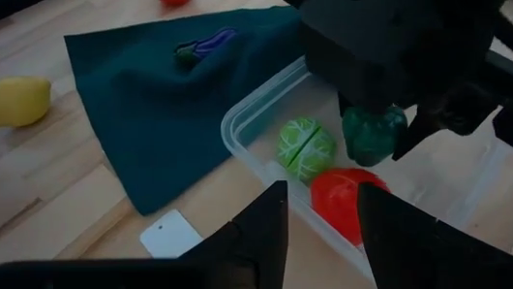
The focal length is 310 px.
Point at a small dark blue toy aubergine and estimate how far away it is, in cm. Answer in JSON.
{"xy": [205, 46], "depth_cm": 32.6}
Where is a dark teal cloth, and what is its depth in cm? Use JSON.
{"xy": [167, 103], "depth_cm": 30.4}
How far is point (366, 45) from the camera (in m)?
0.11
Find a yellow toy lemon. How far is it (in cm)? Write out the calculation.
Location: (15, 100)
Edge pixels: (17, 77), (17, 127)
Apparent size = 127 - 77 = 50 px
Actual size ≈ 4.5 cm
Distance = focal length · actual size / apparent size = 310 · 4.5 / 50 = 27.9 cm
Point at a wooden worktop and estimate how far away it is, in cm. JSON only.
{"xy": [42, 200], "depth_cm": 25.6}
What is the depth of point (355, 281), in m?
0.24
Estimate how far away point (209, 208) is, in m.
0.26
